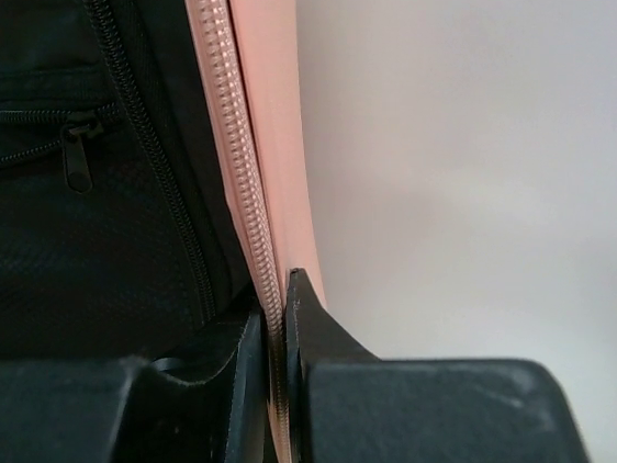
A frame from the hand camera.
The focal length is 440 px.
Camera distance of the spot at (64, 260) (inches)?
9.0 inches
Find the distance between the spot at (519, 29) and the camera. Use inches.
8.0 inches
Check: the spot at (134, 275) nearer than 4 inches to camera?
Nope
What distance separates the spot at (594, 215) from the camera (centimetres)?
23.8 centimetres
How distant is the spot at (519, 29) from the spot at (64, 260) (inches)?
10.1 inches
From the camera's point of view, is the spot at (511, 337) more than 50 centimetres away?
Nope
